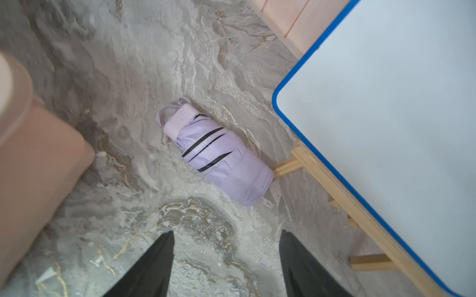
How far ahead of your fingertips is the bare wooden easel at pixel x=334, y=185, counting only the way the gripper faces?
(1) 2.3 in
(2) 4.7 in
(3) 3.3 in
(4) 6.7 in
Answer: 3
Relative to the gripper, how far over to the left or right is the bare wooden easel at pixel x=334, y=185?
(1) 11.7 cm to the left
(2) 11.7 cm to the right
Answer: 2
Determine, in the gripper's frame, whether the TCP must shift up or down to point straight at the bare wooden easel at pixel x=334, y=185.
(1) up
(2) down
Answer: 2
